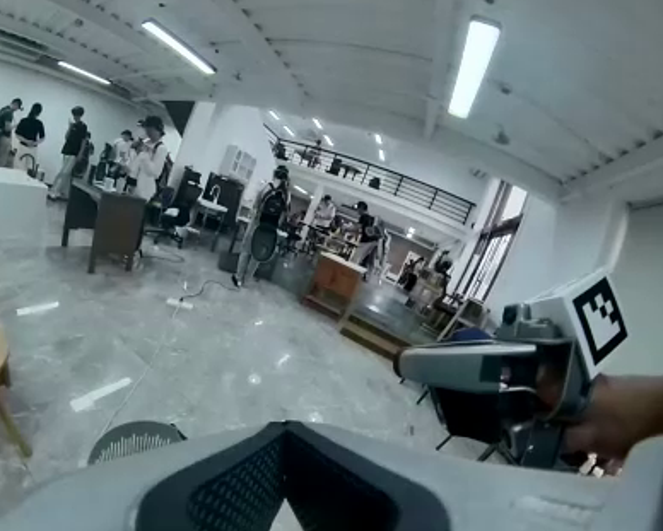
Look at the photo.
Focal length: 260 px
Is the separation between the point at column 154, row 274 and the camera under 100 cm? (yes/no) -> No.
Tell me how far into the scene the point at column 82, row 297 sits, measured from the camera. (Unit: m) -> Around 1.385 m.
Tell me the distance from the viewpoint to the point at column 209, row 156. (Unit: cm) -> Around 445.9 cm.
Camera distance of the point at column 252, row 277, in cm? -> Around 347.8 cm.
